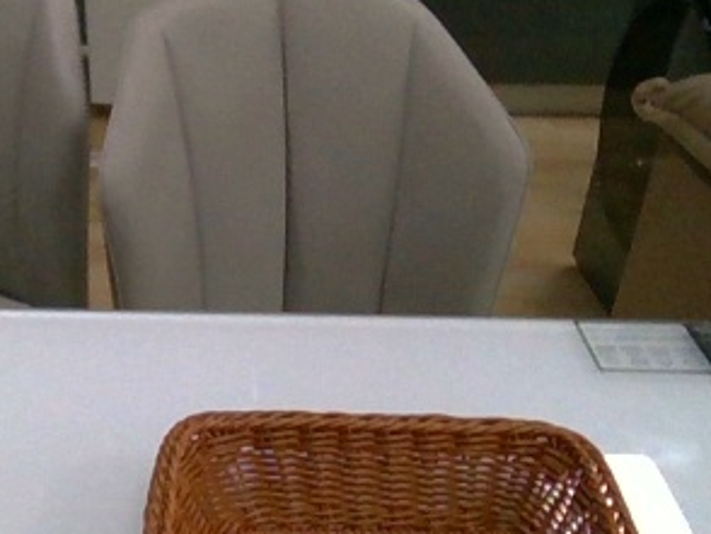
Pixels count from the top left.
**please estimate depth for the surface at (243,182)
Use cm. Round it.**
105 centimeters.

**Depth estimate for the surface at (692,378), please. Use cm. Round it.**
81 centimeters.

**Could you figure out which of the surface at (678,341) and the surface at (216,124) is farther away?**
The surface at (216,124).

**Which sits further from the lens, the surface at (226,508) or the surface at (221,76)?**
The surface at (221,76).

